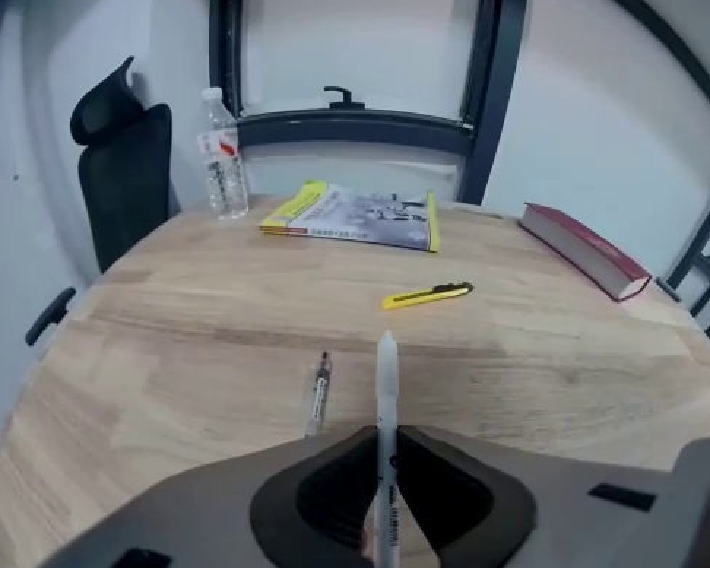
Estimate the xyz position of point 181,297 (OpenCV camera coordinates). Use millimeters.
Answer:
(-194, 9, 220)

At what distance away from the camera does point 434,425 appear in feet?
0.371

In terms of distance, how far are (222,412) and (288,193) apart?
916mm

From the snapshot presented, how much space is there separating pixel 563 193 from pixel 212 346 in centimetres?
115.6

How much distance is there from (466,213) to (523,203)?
55.4cm

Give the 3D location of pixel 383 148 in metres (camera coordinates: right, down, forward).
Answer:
(0.090, -0.490, 0.741)

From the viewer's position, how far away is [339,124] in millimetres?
683

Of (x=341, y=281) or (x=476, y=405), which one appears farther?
(x=341, y=281)

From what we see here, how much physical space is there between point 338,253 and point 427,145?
64.4 cm

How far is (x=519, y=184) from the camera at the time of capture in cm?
69.4

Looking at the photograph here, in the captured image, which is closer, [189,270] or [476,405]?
[476,405]

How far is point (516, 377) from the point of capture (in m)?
0.136

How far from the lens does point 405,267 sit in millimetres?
255

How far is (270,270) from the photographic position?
0.252m

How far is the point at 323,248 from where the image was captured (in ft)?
0.948

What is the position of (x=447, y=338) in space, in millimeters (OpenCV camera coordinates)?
(78, 45, 171)

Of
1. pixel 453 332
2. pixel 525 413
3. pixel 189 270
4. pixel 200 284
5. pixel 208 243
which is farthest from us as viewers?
pixel 208 243

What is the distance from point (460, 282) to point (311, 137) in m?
0.760

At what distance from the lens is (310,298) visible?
0.699ft

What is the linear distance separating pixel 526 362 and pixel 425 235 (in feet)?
0.661

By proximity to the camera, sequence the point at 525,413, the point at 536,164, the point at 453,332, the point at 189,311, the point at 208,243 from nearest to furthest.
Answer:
1. the point at 525,413
2. the point at 453,332
3. the point at 189,311
4. the point at 208,243
5. the point at 536,164

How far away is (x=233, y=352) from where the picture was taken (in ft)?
0.535

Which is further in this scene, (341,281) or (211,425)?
(341,281)
